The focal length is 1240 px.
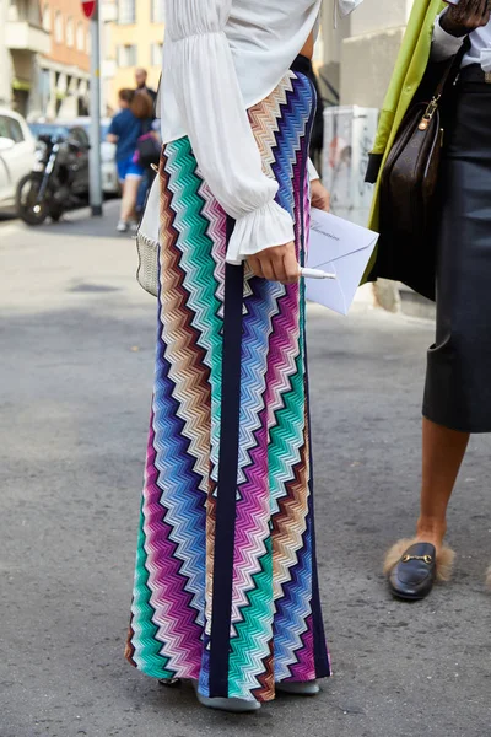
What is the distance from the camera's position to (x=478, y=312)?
3109 millimetres

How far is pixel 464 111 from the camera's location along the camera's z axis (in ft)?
10.1

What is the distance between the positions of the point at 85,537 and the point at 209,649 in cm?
137

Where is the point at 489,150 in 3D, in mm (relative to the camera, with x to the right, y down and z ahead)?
(600, -537, 3062)

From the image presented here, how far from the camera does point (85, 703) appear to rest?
263cm

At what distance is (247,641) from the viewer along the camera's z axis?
2447mm

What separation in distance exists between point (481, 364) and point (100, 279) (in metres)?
7.04

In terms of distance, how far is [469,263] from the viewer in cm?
309

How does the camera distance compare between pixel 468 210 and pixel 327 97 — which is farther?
pixel 327 97

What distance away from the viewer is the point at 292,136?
7.86 ft

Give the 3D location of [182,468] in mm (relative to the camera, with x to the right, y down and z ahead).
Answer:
(-127, 200, 2490)

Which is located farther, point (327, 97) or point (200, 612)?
point (327, 97)

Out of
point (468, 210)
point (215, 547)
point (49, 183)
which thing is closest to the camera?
point (215, 547)

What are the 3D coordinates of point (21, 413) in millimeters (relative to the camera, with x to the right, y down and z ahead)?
(-973, 195, 5398)

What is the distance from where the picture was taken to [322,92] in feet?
35.3

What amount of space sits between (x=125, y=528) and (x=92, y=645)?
0.91 meters

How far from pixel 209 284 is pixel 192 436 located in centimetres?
31

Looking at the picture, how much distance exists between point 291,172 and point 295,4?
315mm

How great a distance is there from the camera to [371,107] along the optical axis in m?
7.82

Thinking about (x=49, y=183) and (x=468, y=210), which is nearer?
(x=468, y=210)

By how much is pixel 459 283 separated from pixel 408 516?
3.51 feet

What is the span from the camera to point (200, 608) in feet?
8.30

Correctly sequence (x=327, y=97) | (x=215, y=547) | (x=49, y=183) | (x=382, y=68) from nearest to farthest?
(x=215, y=547), (x=382, y=68), (x=327, y=97), (x=49, y=183)
